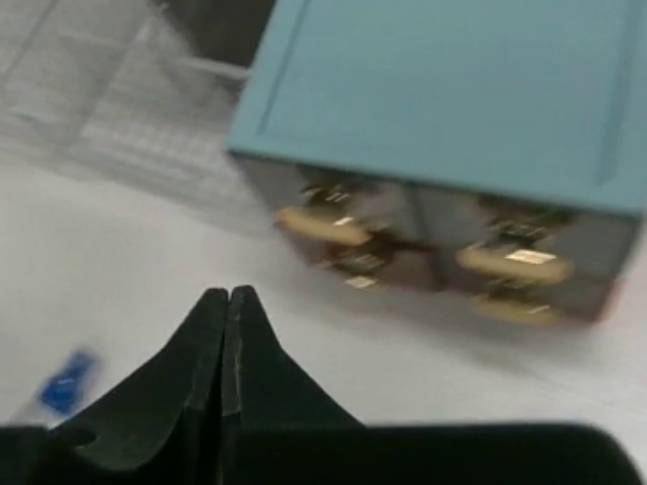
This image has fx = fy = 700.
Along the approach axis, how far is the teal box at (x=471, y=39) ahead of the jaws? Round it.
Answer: The teal box at (x=471, y=39): 6 inches.
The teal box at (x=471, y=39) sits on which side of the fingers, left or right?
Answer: Right, as far as I can tell.
